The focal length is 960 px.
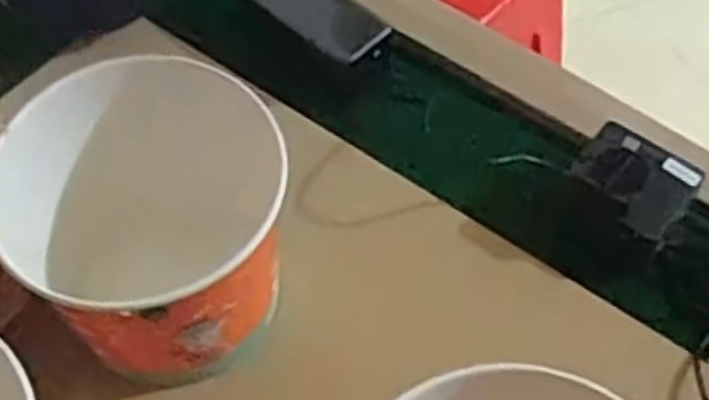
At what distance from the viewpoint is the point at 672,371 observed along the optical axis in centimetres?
60.2

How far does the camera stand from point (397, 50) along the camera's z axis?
2.365 feet

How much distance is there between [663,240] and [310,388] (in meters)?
0.25

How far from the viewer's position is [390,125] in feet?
2.36

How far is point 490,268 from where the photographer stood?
63.5 centimetres

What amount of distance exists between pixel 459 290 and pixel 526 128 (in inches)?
5.74

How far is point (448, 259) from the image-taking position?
0.64 m

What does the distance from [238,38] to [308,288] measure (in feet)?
0.69

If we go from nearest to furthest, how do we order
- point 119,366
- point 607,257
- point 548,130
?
point 119,366 → point 607,257 → point 548,130

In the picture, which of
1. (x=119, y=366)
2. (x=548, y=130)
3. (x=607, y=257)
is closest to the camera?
(x=119, y=366)

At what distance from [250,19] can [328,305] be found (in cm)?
23.3

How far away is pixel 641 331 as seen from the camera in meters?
0.61

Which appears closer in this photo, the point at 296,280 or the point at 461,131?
the point at 296,280

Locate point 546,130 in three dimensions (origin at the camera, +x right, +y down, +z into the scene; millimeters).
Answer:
(141, -51, 706)

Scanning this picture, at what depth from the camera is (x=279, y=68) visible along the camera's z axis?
2.379 feet

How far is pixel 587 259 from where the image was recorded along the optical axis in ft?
2.10

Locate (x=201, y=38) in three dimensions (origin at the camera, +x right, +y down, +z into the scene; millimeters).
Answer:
(-116, -123, 741)

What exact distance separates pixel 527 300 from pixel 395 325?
89 mm

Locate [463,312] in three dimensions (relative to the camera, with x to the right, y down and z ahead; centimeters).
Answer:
(7.2, 7.4, 63.4)

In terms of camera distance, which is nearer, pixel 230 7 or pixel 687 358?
pixel 687 358

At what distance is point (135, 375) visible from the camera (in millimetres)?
581

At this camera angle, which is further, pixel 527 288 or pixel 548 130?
pixel 548 130
